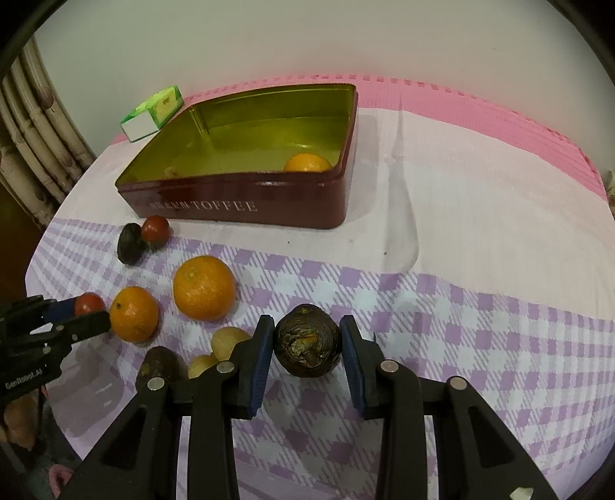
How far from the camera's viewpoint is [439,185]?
0.179m

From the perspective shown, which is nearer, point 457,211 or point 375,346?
point 375,346

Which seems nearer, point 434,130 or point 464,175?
point 464,175

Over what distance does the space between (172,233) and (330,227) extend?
5.71 inches

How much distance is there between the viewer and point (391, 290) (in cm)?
13.7

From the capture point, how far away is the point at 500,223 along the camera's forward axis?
151mm

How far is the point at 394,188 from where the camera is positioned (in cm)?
18.1

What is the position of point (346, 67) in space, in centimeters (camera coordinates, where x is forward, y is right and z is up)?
(33.4, 7.8, 36.5)

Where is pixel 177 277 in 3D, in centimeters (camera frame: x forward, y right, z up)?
(13.3, -8.0, -1.0)

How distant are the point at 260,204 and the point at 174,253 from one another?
0.090 metres

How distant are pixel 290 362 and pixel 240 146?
0.247m

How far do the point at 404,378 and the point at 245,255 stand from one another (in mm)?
135

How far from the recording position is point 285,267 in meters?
0.159

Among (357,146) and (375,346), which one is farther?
(357,146)

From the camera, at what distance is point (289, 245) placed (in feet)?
0.552

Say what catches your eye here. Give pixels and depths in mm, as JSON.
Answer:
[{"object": "dark wrinkled fruit", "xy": [308, 342], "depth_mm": 105}]

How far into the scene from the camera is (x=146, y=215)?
0.694 ft

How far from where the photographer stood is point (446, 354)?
110 millimetres
